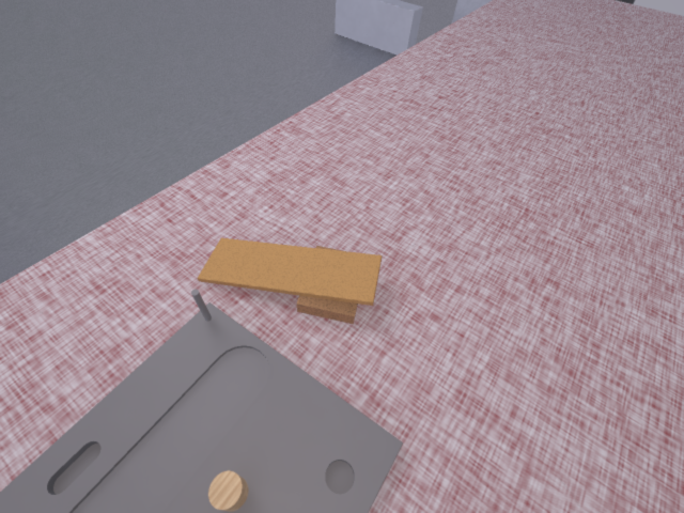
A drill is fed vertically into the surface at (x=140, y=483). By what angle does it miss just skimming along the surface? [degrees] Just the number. 90
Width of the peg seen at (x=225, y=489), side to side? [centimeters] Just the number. 1.7
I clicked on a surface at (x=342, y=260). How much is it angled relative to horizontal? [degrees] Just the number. 8
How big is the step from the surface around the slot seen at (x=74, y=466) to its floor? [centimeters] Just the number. 0.6
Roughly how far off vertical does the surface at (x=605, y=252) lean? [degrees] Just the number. 90
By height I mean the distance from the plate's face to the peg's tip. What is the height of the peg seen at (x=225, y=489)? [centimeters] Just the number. 2.2
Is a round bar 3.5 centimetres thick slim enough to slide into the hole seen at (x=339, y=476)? No
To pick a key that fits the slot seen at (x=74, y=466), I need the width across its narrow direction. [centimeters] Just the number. 1.3
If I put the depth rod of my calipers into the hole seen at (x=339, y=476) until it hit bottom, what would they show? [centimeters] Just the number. 0.4
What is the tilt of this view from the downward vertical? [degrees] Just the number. 39
